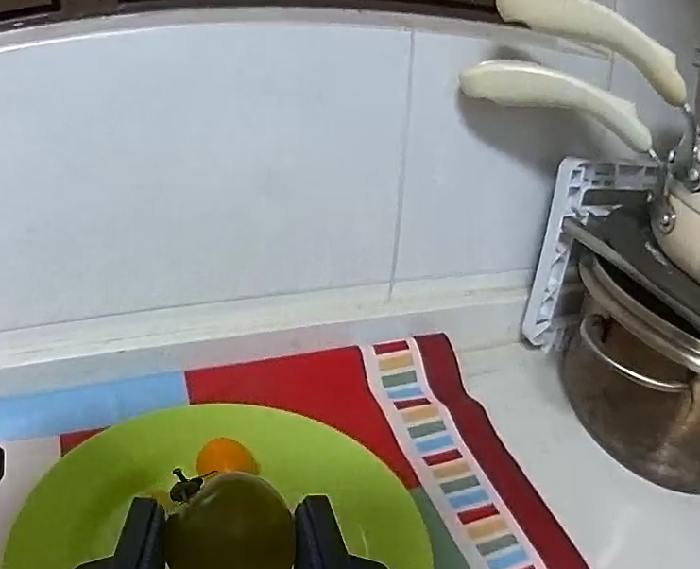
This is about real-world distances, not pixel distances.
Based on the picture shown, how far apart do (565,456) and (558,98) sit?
0.234 m

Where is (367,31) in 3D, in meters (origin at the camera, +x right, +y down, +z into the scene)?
(0.016, -0.157, 0.340)

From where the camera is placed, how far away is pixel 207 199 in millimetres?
353

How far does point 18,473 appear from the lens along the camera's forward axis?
303 millimetres

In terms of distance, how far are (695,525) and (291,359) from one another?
312mm

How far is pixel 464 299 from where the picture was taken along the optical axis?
0.456 m

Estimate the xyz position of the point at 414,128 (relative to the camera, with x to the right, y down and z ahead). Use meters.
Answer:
(0.046, -0.105, 0.382)

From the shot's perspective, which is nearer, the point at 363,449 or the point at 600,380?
the point at 363,449

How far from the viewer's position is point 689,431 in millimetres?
327

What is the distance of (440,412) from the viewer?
0.393 m

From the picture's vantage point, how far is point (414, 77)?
36.5 cm

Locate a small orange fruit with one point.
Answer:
[228, 456]

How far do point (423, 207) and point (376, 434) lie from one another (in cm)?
16.2

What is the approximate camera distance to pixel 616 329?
0.354m

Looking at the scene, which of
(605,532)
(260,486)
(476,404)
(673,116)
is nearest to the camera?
(260,486)

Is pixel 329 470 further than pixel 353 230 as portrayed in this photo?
No

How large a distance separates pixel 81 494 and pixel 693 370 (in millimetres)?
365

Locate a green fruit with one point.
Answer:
[232, 540]

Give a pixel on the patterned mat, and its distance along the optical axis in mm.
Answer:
[457,455], 364 mm

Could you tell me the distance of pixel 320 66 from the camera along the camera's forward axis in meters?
0.340
